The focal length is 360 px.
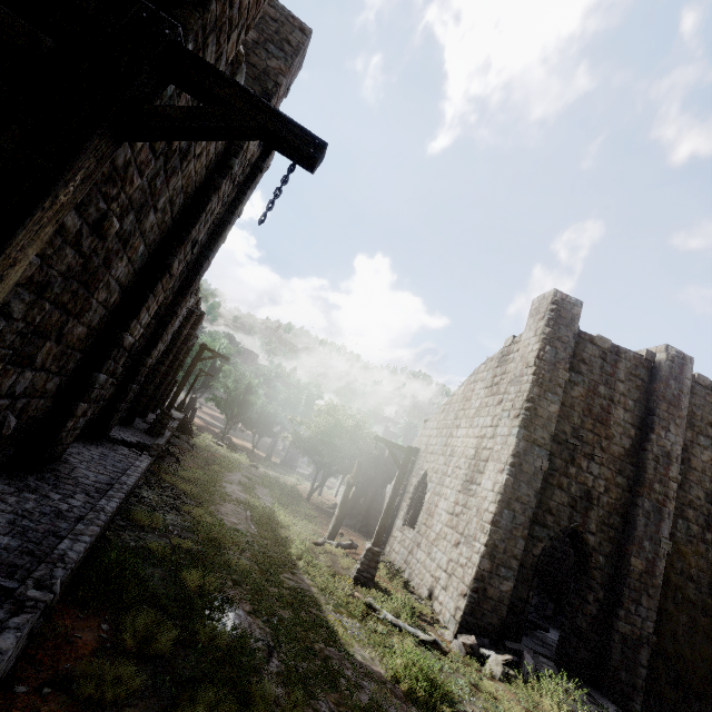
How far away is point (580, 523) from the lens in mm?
12250

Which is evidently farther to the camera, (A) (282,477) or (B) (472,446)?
(A) (282,477)

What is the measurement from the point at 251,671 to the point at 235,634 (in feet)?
3.18

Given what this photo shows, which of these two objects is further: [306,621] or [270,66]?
[270,66]

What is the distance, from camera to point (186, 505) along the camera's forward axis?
11.9 m

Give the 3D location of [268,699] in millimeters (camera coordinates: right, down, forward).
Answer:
(-1135, 4459, 4625)

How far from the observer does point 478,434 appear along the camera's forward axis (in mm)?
15266

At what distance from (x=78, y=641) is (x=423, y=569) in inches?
513

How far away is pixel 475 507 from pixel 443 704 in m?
6.72

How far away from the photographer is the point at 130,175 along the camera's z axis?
4523 millimetres

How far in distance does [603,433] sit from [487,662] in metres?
8.59

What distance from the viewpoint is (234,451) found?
38250mm

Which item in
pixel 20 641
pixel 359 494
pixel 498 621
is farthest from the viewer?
pixel 359 494

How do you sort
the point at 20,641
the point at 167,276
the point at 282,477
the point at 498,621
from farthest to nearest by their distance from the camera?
the point at 282,477 > the point at 498,621 > the point at 167,276 > the point at 20,641

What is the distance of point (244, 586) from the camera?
788 cm

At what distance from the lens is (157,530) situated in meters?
9.03

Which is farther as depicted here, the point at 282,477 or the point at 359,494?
the point at 282,477

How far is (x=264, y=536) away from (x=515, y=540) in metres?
8.32

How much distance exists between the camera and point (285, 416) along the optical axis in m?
70.3

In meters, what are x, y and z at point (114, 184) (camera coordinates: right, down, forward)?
(-2.90, -2.06, 4.27)

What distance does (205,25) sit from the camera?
4301mm

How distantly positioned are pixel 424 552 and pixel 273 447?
31.5 meters

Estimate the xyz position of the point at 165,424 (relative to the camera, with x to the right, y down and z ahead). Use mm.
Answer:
(-8826, 3165, 16469)
